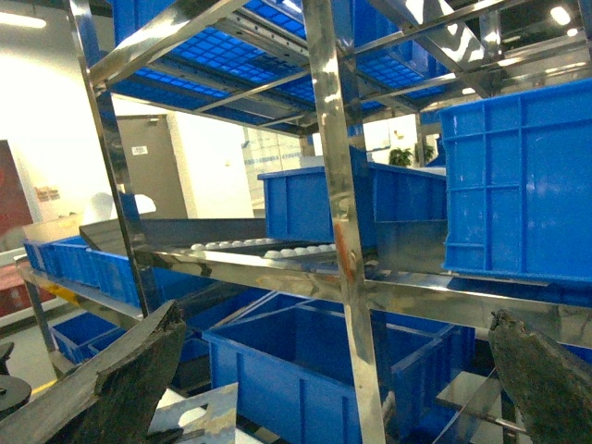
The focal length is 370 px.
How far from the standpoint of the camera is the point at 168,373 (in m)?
0.088

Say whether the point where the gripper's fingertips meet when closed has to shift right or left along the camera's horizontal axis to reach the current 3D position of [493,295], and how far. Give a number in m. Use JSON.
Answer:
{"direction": "right", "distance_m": 0.168}

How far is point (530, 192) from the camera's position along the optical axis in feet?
1.083

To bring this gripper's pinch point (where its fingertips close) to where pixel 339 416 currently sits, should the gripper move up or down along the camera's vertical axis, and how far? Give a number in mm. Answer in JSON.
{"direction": "down", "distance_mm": 299}

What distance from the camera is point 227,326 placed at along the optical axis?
92.7 cm

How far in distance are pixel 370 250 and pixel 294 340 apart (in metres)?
0.722

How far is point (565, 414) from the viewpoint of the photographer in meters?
0.073

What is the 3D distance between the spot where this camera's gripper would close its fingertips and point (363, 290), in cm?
34.1

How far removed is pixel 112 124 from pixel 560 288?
0.891 metres

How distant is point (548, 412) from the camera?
78 mm

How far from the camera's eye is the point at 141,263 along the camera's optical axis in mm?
882

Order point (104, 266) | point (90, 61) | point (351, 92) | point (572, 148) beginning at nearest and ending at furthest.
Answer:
1. point (572, 148)
2. point (351, 92)
3. point (90, 61)
4. point (104, 266)

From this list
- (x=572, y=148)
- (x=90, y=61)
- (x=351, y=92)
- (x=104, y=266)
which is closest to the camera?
(x=572, y=148)

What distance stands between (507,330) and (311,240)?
0.754m

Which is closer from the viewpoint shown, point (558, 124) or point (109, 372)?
point (109, 372)

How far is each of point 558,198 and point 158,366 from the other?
34.9 cm

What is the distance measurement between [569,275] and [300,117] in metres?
0.990

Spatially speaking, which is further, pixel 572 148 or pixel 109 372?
pixel 572 148

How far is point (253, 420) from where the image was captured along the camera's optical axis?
31.39 inches

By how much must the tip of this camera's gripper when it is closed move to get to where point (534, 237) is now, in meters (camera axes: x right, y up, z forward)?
(0.199, 0.016, 0.229)

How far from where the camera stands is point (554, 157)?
316 mm

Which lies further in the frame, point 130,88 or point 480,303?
point 130,88

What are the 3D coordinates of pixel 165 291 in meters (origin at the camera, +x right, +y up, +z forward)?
(-0.362, -0.164, 0.971)

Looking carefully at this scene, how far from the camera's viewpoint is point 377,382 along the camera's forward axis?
0.458m

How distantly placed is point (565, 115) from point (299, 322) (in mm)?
901

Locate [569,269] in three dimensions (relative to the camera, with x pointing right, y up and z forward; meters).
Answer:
(0.227, -0.034, 0.312)

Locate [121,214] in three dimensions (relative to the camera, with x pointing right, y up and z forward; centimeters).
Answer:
(-43.1, 3.7, 87.7)
